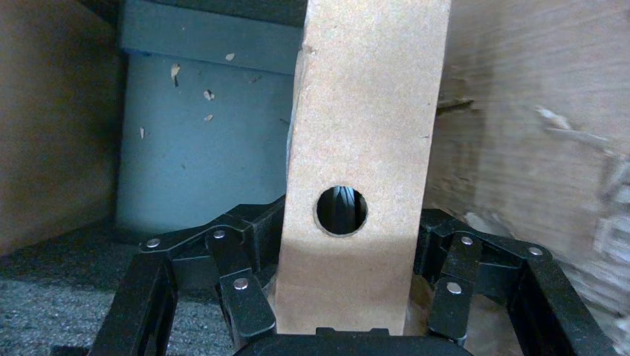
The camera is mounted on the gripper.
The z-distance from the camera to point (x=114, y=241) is 30 cm.
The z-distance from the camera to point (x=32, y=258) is 24 cm.
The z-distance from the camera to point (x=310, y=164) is 12 cm.
